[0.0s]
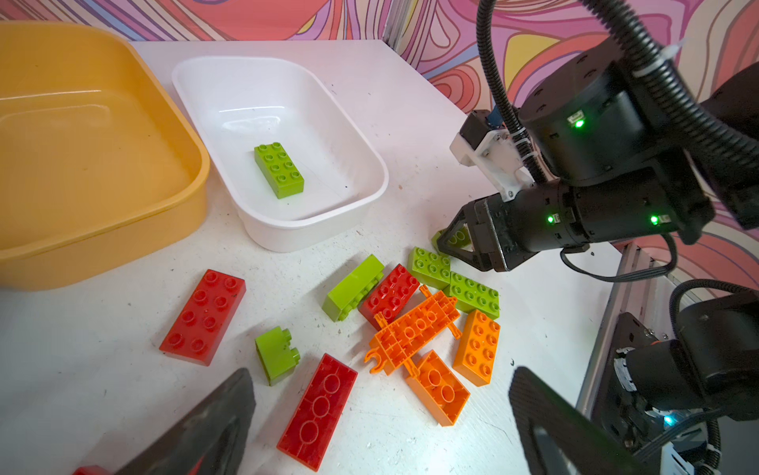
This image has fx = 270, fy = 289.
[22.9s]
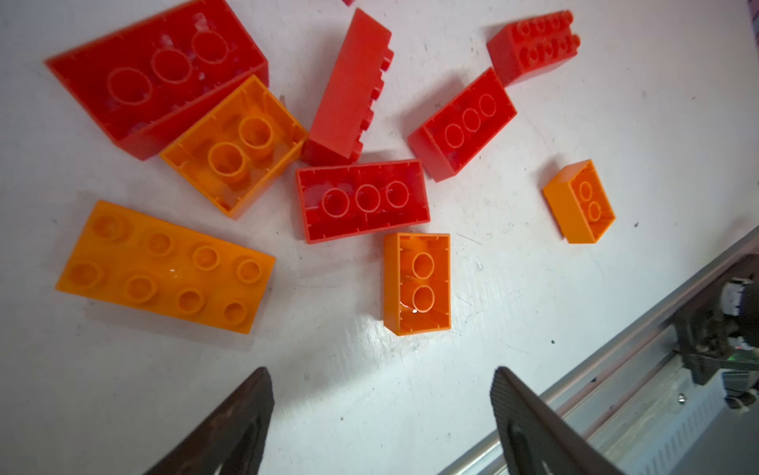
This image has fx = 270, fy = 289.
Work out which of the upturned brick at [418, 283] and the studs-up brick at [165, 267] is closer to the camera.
studs-up brick
